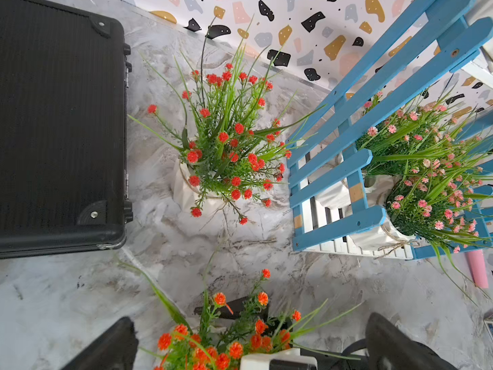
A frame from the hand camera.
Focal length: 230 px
[request] Sideways adjustment for the black case at (x=29, y=67)?
[reply] Left 242 mm.
[request] In image space from the wrist cam, does the gripper go up or down toward the black case at (x=29, y=67)?
[reply] Up.
[request] If we only count the gripper's forward direction, how far is the black case at (x=29, y=67) from the fingertips?
[reply] 220 mm.
